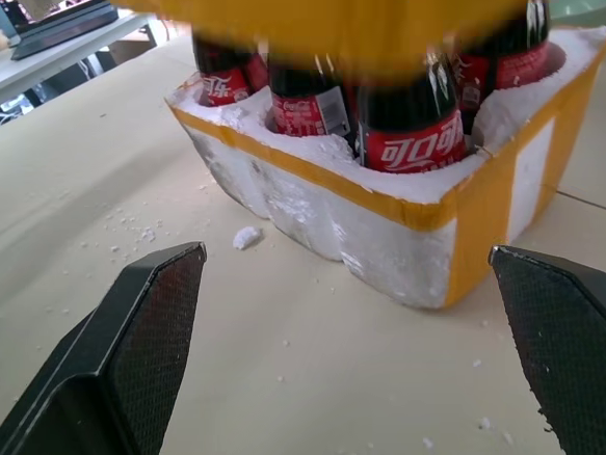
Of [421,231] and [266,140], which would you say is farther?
[266,140]

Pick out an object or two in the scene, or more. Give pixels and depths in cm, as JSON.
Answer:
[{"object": "cola bottles", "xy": [406, 141], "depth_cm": 18.6}]

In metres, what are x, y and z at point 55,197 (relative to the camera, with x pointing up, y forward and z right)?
(0.035, 0.466, -0.290)

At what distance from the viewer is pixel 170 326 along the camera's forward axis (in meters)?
0.078

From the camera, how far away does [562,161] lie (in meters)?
0.259

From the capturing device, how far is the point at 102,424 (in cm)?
5.9

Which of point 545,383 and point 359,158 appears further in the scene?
point 359,158

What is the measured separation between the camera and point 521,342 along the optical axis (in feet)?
0.297

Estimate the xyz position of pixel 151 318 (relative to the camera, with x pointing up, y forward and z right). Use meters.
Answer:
(-0.016, 0.069, -0.026)

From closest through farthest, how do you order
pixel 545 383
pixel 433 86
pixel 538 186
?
pixel 545 383
pixel 433 86
pixel 538 186

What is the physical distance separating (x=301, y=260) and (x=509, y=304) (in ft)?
0.701

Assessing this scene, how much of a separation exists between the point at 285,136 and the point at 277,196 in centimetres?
5.1

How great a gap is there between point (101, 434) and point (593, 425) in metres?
0.079

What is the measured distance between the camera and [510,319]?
0.096 meters

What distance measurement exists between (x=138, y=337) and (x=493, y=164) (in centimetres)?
16.9

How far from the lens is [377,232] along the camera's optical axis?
0.205m

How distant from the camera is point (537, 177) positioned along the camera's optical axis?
0.772 feet

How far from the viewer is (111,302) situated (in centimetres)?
6.8
